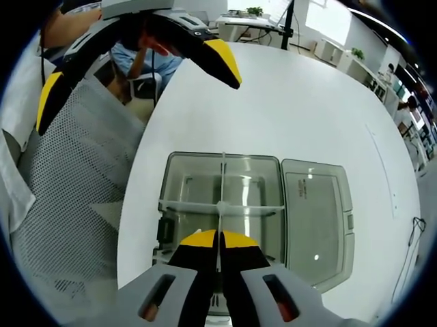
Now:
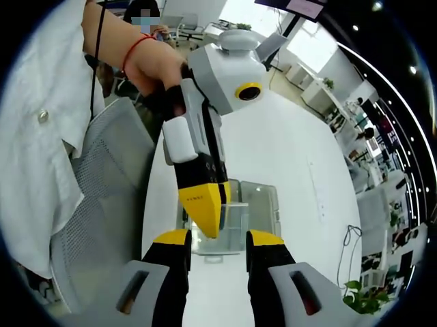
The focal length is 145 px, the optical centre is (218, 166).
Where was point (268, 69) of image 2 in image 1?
[290, 35]
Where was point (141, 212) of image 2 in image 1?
hidden
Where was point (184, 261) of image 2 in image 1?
on the gripper
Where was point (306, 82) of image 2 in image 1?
[336, 56]
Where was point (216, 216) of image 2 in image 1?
moved
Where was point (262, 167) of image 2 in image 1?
[316, 137]
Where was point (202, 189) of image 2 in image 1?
moved
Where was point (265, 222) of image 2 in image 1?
[330, 237]
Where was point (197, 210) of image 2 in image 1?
moved
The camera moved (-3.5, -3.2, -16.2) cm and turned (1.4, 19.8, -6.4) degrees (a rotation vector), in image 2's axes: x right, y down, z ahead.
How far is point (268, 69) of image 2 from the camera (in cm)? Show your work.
In image 1: (290, 35)
Lens distortion: too large to triangulate
Depth by eye ≈ 76.5 cm
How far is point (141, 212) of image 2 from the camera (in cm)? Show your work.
In image 1: hidden, so can't triangulate
Depth by eye ≈ 28.7 cm
